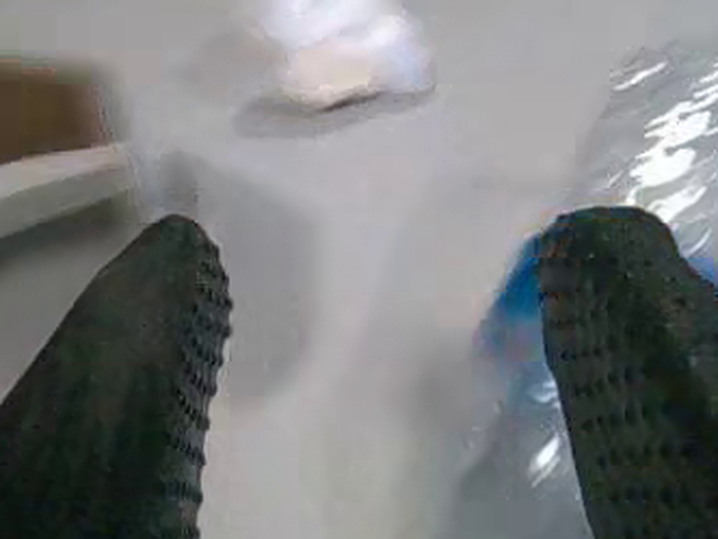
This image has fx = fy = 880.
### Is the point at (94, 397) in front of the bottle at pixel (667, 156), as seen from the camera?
Yes.

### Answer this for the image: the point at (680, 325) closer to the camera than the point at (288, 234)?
Yes.

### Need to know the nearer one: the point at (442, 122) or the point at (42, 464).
The point at (42, 464).

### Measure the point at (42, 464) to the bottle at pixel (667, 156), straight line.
228 millimetres.

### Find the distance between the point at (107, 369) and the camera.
70 millimetres.

